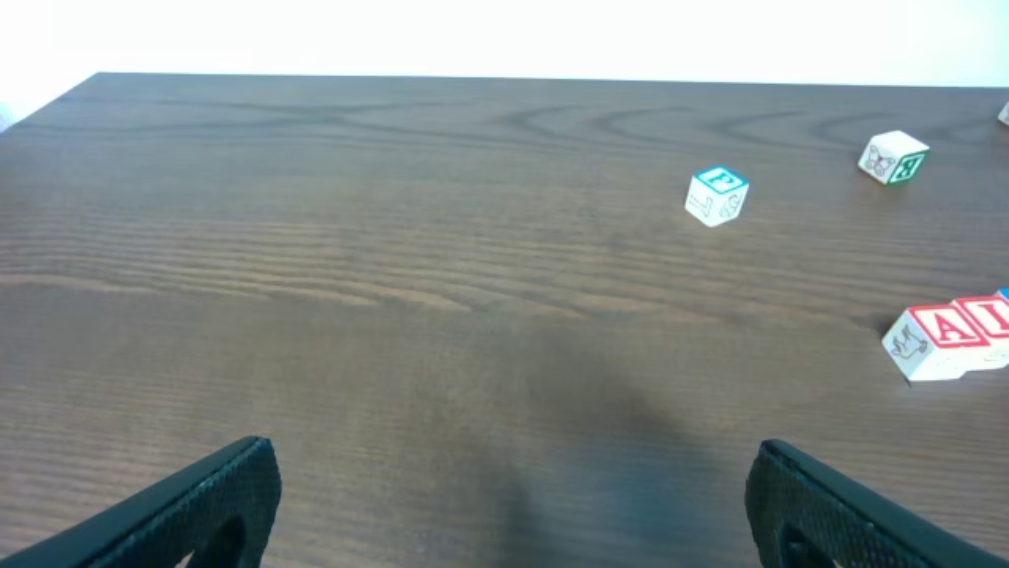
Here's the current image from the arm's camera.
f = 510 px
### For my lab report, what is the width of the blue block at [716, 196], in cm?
4.3 cm

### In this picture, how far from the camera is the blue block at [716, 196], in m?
0.366 m

